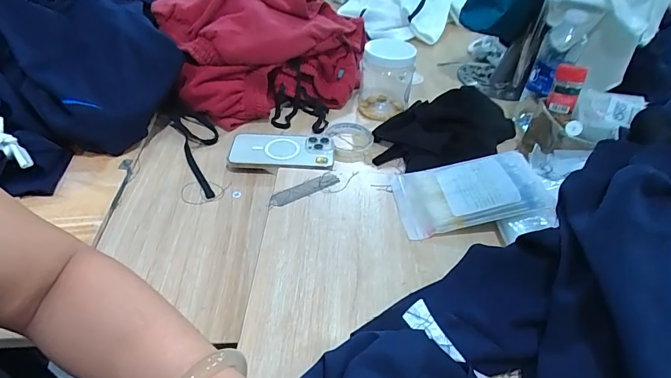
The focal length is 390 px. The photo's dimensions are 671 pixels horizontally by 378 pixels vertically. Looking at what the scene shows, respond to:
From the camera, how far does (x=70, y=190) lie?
53.9 centimetres

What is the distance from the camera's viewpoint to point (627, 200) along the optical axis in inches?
12.74

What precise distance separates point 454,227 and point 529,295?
0.422 feet

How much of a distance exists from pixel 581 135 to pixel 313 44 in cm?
46.0

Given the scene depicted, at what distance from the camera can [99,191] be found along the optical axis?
55.0 centimetres

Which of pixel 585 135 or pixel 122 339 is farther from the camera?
pixel 585 135

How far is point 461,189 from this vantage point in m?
0.490

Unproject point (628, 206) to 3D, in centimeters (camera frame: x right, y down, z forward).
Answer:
(24.0, 1.4, 32.2)

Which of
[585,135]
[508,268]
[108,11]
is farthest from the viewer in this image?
[108,11]

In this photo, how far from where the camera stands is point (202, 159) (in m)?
0.623

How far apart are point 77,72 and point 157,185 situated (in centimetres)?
19.4

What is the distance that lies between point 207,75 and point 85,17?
19.1 cm

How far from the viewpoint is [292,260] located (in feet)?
1.438

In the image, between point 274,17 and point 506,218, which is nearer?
point 506,218

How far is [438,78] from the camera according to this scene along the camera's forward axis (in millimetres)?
863

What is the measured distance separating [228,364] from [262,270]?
17.3cm

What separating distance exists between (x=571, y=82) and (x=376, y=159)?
1.013ft

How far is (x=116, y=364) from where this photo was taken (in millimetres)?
259

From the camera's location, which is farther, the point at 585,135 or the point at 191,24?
the point at 191,24

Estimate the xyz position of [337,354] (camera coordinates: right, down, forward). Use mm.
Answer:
(1, 143, 339)

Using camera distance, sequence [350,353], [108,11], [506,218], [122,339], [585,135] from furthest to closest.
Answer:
[108,11], [585,135], [506,218], [350,353], [122,339]

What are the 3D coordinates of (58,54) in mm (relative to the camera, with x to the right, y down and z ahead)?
(-411, -200, 584)

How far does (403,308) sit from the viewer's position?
38.9 centimetres
